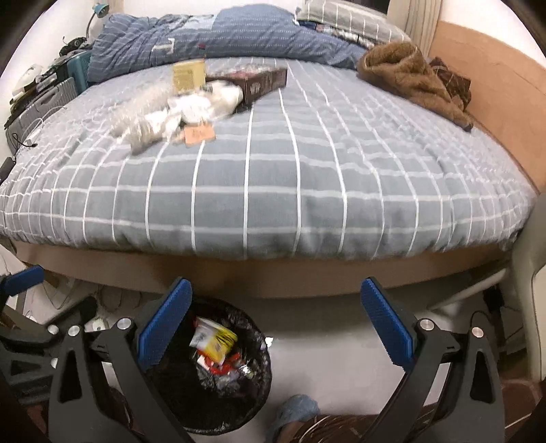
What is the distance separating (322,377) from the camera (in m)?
0.481

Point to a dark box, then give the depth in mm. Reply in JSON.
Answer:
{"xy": [259, 83], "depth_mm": 300}

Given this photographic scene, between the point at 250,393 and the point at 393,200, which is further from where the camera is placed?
the point at 250,393

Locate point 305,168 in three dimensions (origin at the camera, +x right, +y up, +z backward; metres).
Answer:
(0.028, 0.053, -0.204)

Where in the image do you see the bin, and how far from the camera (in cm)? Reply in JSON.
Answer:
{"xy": [218, 367], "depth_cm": 38.7}

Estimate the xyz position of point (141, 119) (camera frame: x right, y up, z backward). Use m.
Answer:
(-0.163, 0.123, -0.190)

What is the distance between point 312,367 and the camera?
0.500m

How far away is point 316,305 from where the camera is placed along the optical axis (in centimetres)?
62.1

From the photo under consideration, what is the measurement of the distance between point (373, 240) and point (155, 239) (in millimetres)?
227

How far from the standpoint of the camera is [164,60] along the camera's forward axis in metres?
0.683

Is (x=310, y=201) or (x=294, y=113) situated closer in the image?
(x=310, y=201)

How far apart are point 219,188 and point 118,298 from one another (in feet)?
2.298

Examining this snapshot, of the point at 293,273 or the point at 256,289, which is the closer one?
the point at 293,273

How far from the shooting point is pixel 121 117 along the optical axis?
0.761 ft

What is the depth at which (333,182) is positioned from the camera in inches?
8.09

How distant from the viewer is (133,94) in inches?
14.53

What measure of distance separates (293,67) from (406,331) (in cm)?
84.0

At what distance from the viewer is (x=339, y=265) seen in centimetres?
27.9

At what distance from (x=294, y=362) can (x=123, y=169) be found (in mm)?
608
